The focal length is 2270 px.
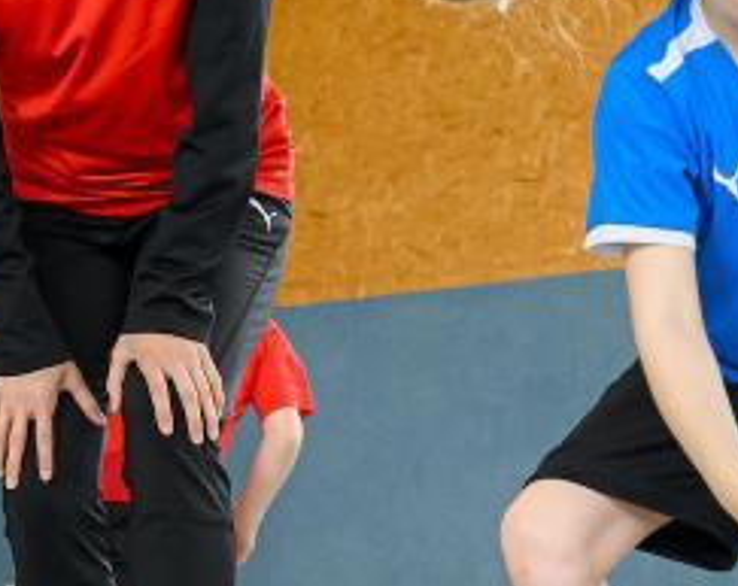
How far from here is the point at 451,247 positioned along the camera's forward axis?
8.85 meters

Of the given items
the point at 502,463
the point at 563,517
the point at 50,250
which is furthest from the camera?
the point at 502,463

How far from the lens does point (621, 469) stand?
246 cm

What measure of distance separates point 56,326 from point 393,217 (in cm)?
612

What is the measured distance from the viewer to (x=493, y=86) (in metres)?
8.85

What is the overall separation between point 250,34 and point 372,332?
6.04 m

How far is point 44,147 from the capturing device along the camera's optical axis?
3.00 meters

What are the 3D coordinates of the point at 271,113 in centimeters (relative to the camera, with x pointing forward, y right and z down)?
(319, -14, -25)

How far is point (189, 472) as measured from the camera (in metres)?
2.73

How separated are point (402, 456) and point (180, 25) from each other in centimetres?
593

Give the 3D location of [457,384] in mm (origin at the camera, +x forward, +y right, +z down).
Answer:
(8715, 338, 350)

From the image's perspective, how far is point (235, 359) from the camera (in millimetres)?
2989

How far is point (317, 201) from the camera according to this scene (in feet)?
30.1

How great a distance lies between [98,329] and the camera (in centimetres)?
295

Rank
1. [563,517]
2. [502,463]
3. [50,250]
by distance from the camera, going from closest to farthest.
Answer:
[563,517] < [50,250] < [502,463]

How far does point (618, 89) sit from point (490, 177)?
6316mm

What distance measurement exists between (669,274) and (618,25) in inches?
250

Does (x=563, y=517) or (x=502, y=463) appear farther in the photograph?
(x=502, y=463)

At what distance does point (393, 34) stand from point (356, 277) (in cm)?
99

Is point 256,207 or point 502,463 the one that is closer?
point 256,207

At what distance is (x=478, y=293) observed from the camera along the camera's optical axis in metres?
8.72

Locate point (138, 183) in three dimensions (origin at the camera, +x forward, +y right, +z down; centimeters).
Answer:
(298, -30, -14)

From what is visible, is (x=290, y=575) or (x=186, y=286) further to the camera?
(x=290, y=575)
